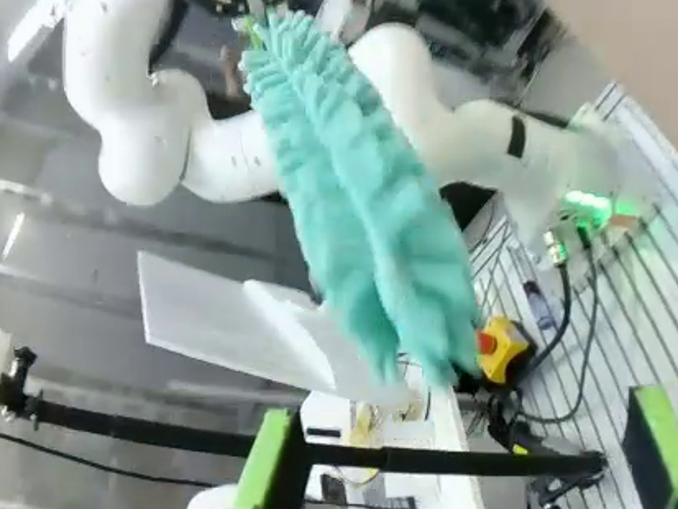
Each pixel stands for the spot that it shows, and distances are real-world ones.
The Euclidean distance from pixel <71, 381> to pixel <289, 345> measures 212 cm.
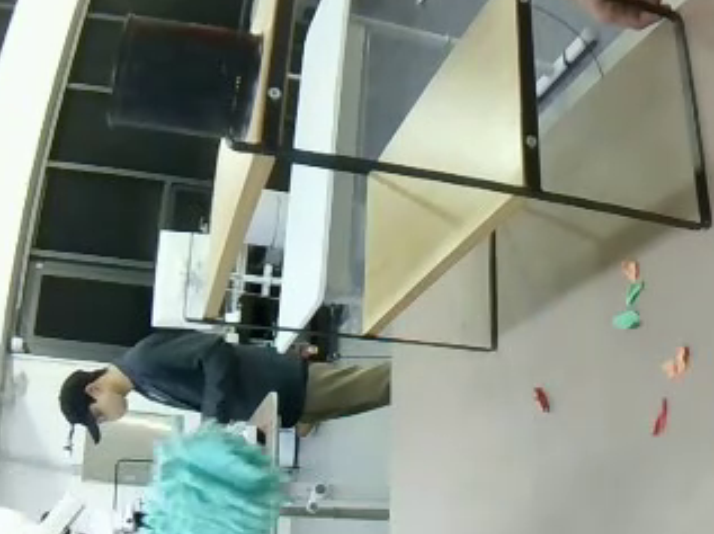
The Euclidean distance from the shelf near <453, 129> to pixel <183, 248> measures 477 cm.
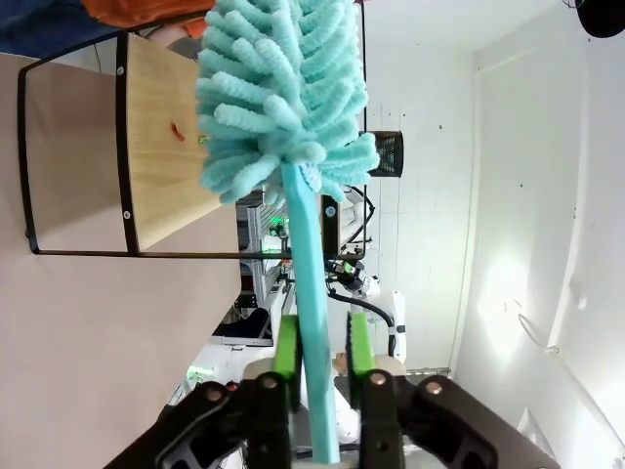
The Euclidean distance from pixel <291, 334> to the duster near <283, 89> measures 9 cm.
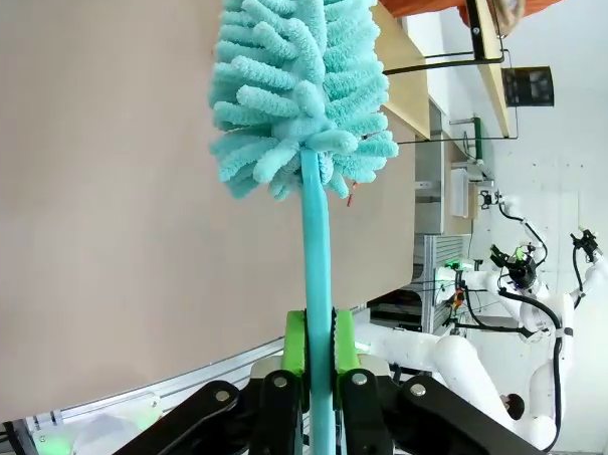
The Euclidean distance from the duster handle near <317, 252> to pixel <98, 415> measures 53 cm.
